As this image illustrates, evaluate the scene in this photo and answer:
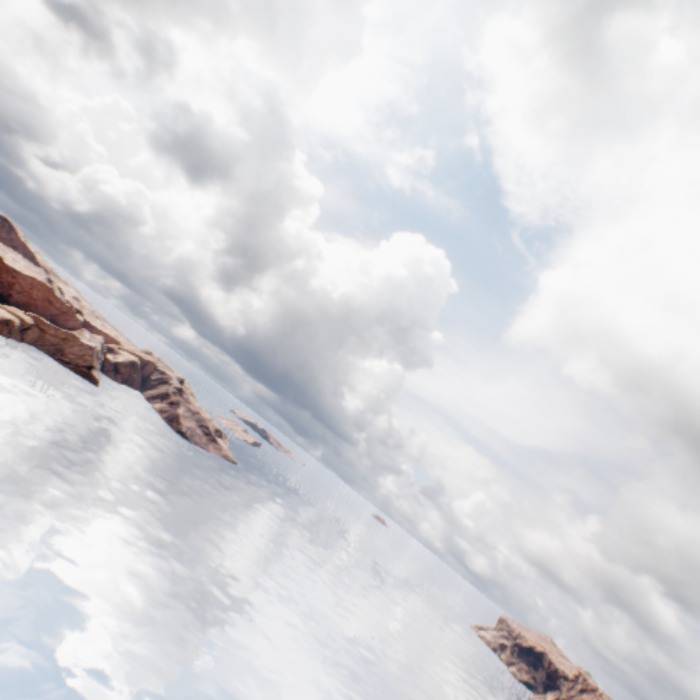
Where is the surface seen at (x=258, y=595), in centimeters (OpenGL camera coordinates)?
(-1348, -3598, -6949)

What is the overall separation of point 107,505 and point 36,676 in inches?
1254

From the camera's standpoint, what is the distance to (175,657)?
43683mm

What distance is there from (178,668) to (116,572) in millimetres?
12625

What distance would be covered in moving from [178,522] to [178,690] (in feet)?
117

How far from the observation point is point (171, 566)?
59002 mm

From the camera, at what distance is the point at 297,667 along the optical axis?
58.0m

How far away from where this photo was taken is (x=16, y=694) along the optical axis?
97.9 ft

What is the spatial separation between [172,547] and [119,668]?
1066 inches

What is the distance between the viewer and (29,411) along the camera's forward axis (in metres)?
72.0

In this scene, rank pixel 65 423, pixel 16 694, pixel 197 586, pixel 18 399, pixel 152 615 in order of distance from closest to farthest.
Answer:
pixel 16 694
pixel 152 615
pixel 197 586
pixel 18 399
pixel 65 423

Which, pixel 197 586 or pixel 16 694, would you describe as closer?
pixel 16 694

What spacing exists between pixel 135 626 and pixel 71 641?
7.64 meters

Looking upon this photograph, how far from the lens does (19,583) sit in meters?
38.5

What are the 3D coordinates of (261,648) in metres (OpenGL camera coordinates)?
(-10.49, -35.23, -56.01)

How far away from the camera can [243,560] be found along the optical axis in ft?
257

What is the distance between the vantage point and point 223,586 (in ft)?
210

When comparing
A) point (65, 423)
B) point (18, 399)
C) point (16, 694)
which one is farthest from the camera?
point (65, 423)

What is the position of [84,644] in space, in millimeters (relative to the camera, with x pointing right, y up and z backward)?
(-20768, -23006, -37464)

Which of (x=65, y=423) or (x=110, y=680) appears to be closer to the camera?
(x=110, y=680)

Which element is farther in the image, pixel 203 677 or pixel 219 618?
pixel 219 618

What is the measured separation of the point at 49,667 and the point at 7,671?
9.85 feet

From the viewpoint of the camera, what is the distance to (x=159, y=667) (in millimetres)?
41041
